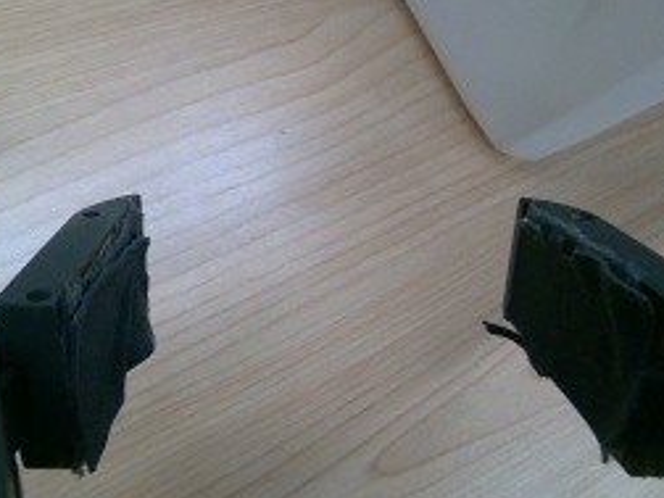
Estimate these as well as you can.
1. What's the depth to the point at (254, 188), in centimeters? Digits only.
16.7
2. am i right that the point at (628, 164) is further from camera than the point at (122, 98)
Yep
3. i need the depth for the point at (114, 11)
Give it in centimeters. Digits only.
16.5
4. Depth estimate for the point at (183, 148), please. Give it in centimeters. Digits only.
16.3
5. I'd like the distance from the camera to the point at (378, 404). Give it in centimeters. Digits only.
16.6
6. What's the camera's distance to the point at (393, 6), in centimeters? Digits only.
19.4
